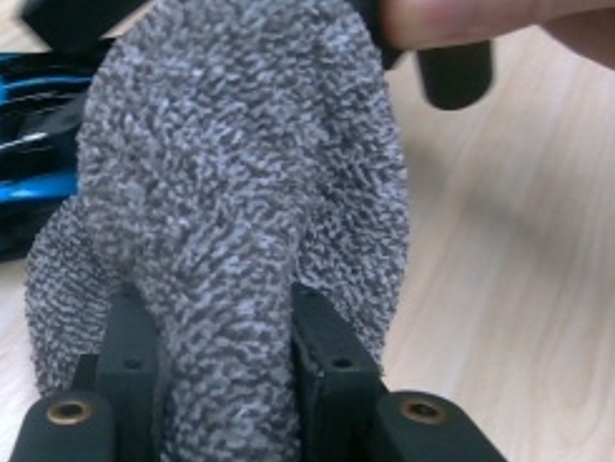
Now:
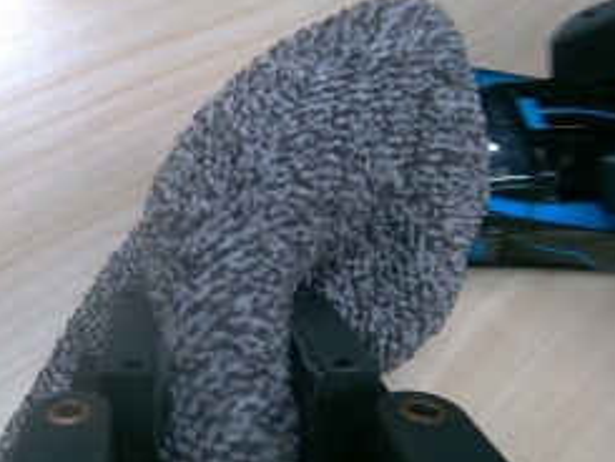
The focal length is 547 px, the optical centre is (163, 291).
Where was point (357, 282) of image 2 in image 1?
moved
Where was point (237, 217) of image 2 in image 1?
moved
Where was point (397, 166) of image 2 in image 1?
moved
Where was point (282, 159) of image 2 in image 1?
moved
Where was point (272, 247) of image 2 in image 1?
moved
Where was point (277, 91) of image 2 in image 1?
moved
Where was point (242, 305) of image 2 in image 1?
moved
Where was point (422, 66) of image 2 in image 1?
moved
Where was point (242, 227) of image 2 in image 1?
moved
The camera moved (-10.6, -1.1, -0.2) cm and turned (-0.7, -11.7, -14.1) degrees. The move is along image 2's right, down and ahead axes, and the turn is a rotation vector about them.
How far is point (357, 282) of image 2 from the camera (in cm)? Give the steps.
Match in image 1: it moved, so can't triangulate
Estimated depth ≈ 8.8 cm
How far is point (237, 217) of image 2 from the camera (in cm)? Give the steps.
Match in image 1: it moved, so can't triangulate
Estimated depth ≈ 7.4 cm
